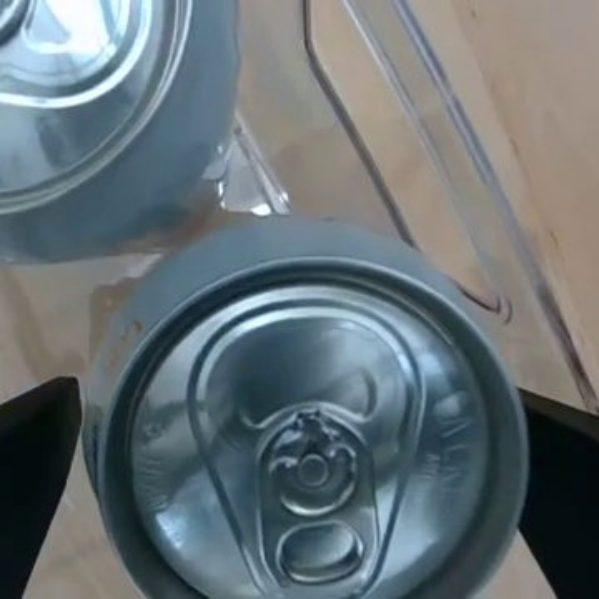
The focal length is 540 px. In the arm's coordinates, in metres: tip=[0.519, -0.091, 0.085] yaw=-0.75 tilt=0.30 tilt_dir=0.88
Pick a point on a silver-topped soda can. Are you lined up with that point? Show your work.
Silver-topped soda can: pixel (310, 436)
Going straight down, the gripper lands at: (283, 393)
Gap right in the image ≈ 0.001 m
Gap up in the image ≈ 0.001 m
Image right, in the arm's axes = (cos(yaw), sin(yaw)) = (cos(-0.75), sin(-0.75)) = (0.732, -0.682)
Image up, in the arm's axes = (-sin(yaw), cos(yaw)) = (0.682, 0.732)
Move = gap right * image right + gap up * image up = 0.001 * (0.732, -0.682) + 0.001 * (0.682, 0.732) = (0.001, 0.000) m
New position = tip + move = (0.519, -0.091) + (0.001, 0.000) = (0.520, -0.091) m
Distance to move = sqrt(0.001^2 + 0.000^2) = 0.001 m
Lined up (within 0.02 m)? 0.001 < 0.02, so yes
